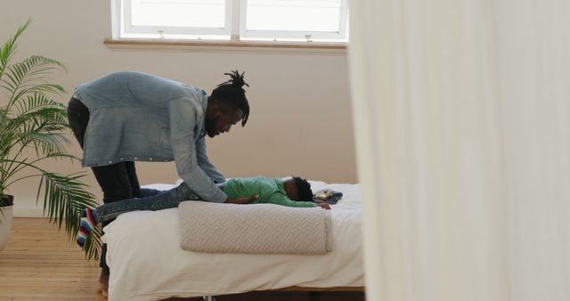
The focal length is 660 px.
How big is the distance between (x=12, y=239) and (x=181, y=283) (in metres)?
1.95

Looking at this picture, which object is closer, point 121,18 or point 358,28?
point 358,28

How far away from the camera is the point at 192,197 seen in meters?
2.55

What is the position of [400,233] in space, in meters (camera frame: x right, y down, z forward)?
(0.11, 0.08, 0.63)

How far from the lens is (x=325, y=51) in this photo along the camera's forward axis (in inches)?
179

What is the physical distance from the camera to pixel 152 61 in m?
4.52

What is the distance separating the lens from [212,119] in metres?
2.62

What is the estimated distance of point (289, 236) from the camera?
7.32 ft

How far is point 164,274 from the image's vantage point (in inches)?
86.7

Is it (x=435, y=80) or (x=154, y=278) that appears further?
(x=154, y=278)

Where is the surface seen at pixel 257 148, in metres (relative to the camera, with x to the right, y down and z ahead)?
(-0.19, -0.02, 4.60)

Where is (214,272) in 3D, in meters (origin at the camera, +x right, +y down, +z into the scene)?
(-0.24, 0.41, 2.22)

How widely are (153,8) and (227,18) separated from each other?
0.53m

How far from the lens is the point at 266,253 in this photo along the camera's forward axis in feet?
7.35

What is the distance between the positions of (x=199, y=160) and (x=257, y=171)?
1.67 m

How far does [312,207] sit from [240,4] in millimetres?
2486

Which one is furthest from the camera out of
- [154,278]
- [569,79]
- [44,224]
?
[44,224]

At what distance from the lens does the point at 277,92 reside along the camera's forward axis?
4.57 metres

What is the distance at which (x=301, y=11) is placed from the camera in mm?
4777

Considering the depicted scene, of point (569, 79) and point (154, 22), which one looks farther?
point (154, 22)

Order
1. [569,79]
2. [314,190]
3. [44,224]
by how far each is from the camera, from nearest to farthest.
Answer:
[569,79] → [314,190] → [44,224]

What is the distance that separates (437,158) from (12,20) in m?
4.39

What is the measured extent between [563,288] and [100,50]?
167 inches
